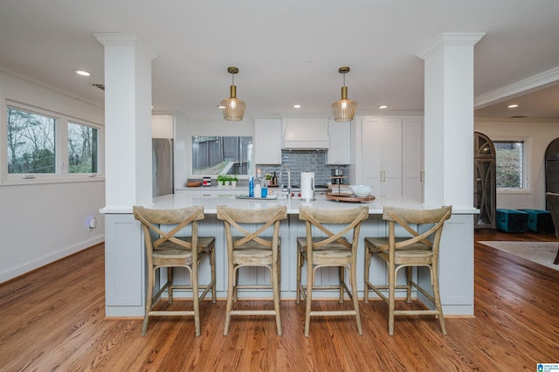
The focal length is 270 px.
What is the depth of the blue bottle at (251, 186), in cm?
316.0
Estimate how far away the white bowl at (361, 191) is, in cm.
270.1
